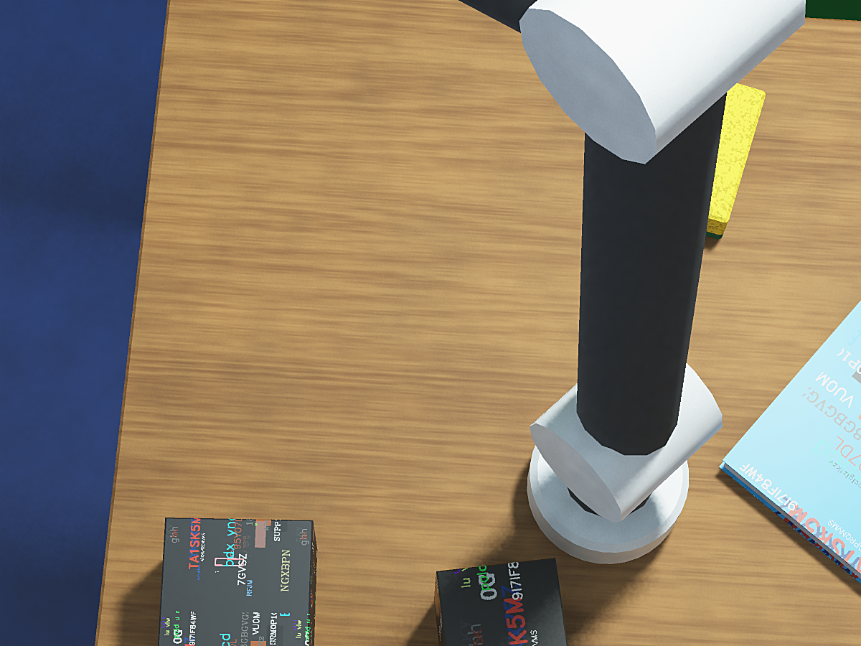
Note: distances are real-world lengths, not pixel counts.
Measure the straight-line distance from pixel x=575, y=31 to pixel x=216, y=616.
50.5 cm

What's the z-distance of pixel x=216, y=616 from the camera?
112.2 cm

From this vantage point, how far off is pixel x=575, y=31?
71.1 cm

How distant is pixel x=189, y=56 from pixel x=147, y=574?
31.8 cm

